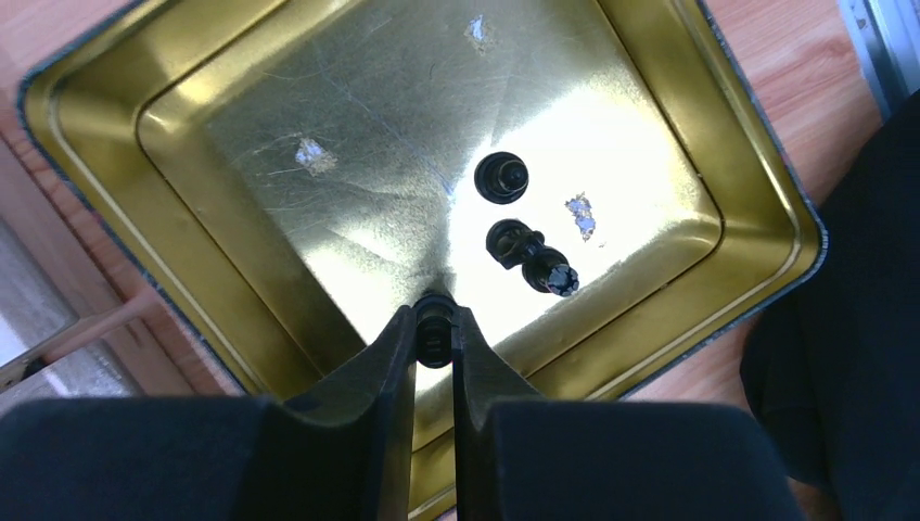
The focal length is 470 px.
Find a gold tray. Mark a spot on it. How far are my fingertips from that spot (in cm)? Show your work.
Where the fingertips would meet: pixel (436, 319), depth ≈ 14.9 cm
Gold tray: pixel (269, 130), depth ≈ 17.2 cm
Forward = object depth − fingertip depth = 17.2 − 14.9 = 2.3 cm
Right of the fingertips ≈ -6.3 cm
Down from the fingertips ≈ -6.6 cm
Total distance = √(forward² + right² + down²) = √(2.3² + (-6.3)² + (-6.6)²) = 9.4 cm
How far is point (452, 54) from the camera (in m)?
0.17
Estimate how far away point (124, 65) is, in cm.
13.9
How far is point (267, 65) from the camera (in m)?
0.17
